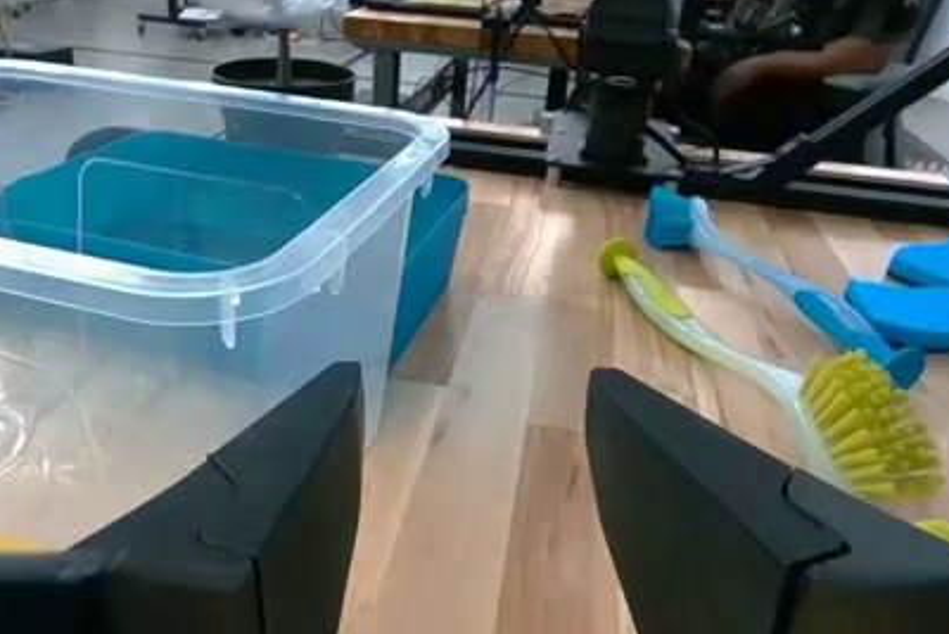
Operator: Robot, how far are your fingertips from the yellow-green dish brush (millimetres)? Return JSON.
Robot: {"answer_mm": 299}
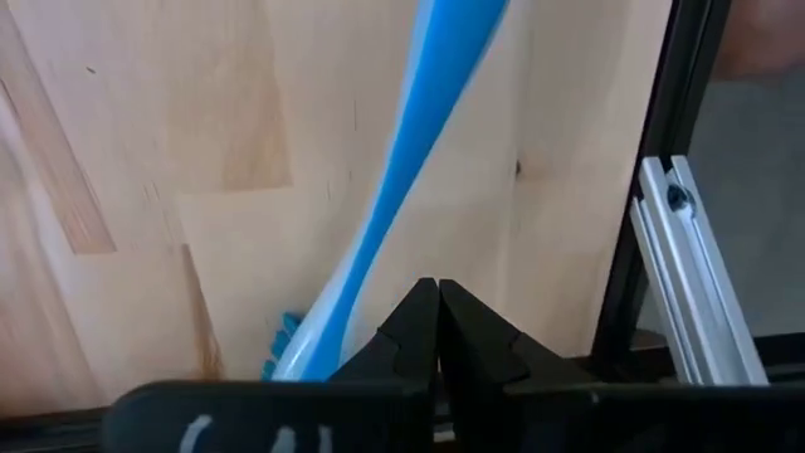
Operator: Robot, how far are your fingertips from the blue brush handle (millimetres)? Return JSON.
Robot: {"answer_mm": 71}
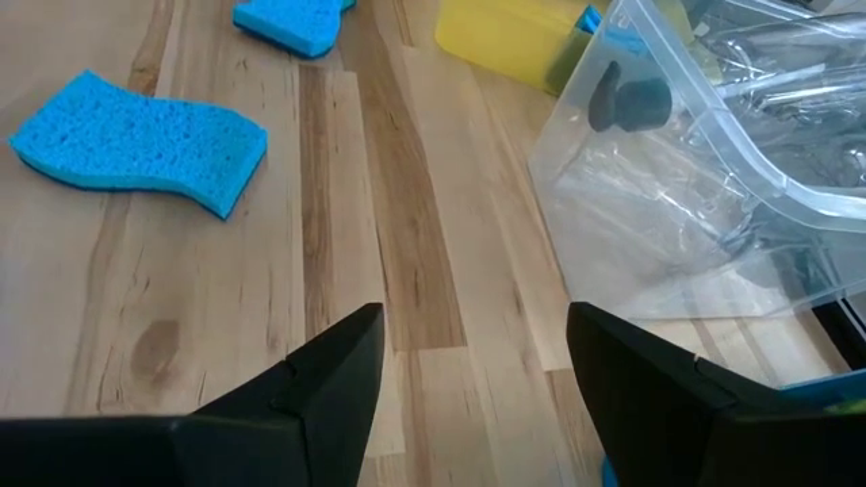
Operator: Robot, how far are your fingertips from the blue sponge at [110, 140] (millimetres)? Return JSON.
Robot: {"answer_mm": 232}
